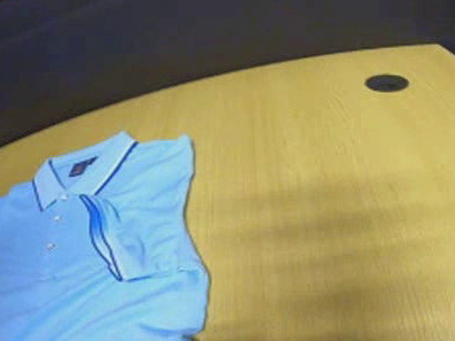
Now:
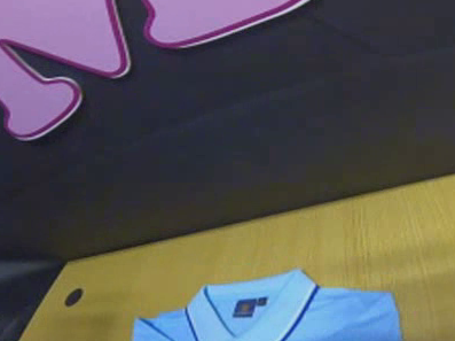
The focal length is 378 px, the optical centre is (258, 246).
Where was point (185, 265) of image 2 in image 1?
[37, 153]
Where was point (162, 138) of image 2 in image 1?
[23, 42]
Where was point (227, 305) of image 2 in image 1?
[65, 169]
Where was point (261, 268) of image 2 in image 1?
[94, 140]
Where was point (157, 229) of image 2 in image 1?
[16, 123]
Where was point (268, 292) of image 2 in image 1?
[97, 152]
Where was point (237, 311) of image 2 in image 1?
[72, 172]
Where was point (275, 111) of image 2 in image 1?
[108, 16]
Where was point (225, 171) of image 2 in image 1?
[69, 67]
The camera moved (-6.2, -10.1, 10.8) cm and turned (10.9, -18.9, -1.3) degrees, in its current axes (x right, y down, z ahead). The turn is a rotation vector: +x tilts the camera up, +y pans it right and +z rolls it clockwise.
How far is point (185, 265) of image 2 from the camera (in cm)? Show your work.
In image 1: (37, 153)
Lens distortion: too large to triangulate
Depth: about 54.8 cm
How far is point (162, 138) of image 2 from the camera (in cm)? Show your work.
In image 1: (23, 42)
Lens distortion: too large to triangulate
Depth: about 39.7 cm
